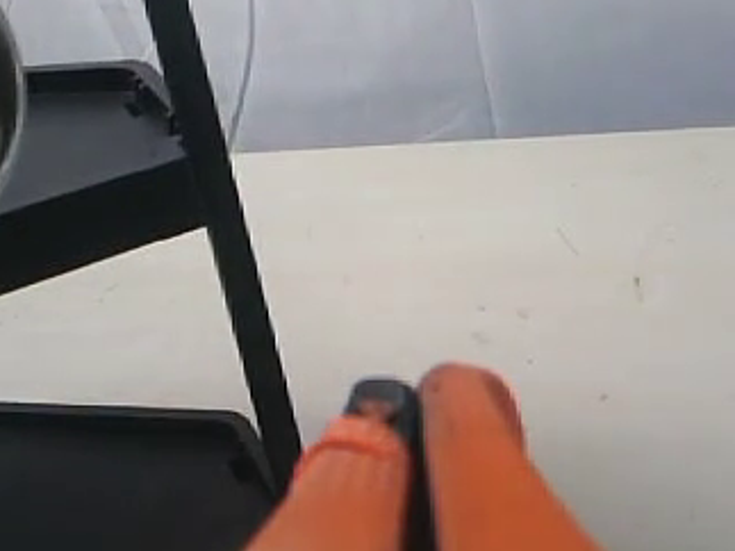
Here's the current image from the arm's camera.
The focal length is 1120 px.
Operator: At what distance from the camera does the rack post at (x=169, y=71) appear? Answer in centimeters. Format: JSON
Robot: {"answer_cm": 29.5}
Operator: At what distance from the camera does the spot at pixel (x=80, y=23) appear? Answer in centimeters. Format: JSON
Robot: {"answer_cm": 87.4}
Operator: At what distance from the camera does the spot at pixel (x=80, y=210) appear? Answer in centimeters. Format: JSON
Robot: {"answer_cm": 30.2}
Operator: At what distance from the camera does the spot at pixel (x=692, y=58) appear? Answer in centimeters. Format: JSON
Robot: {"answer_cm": 71.5}
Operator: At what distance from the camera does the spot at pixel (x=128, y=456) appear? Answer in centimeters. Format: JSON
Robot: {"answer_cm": 48.9}
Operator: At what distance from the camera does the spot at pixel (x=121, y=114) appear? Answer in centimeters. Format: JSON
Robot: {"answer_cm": 36.3}
